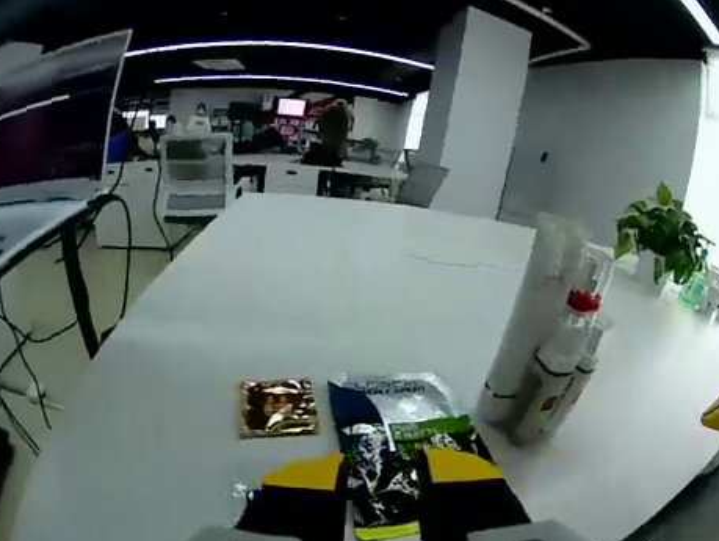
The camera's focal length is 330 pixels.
<question>I want the depth gap: how far behind pixel [185, 380] is pixel [207, 148]?</question>
<answer>144.1 centimeters</answer>
<question>Which is at less depth: the red collar or pixel [588, 104]?</question>
<answer>the red collar</answer>
<question>How far does the white table at pixel [315, 286] lie from the point of view of this shot?</question>
<answer>48.0 centimeters</answer>
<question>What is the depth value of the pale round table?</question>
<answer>no pale round table visible</answer>
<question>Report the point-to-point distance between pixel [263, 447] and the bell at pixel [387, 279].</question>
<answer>no bell in this image</answer>
<question>How far is pixel [563, 110] located from pixel [610, 468]?</question>
<answer>382.0 centimeters</answer>
